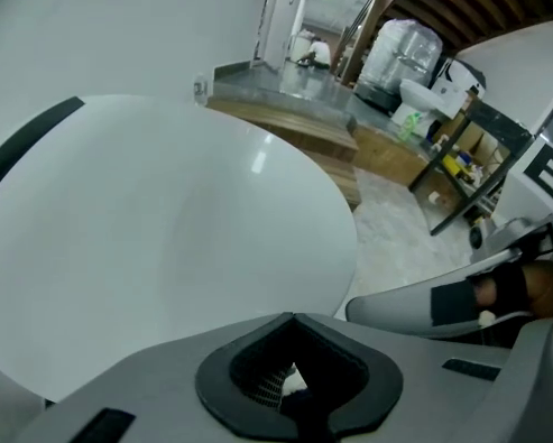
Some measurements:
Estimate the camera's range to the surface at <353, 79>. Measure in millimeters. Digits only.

2000

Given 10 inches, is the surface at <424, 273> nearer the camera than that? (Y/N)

N.

